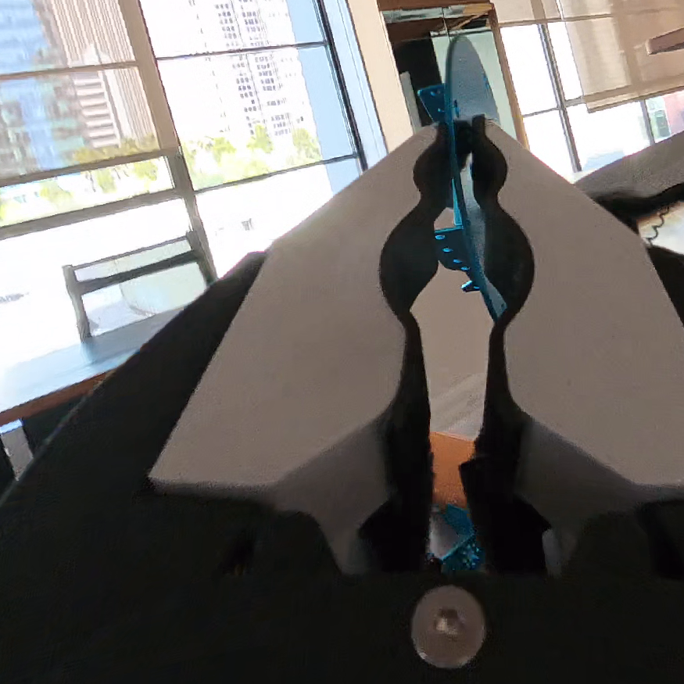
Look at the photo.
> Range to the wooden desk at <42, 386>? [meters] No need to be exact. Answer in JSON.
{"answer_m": 1.6}
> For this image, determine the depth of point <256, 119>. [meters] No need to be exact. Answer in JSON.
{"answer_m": 4.0}
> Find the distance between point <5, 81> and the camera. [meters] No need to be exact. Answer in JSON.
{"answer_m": 3.4}
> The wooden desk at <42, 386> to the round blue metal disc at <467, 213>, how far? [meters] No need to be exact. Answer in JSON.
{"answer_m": 1.6}
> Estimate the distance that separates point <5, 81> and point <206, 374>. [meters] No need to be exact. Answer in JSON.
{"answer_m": 3.9}
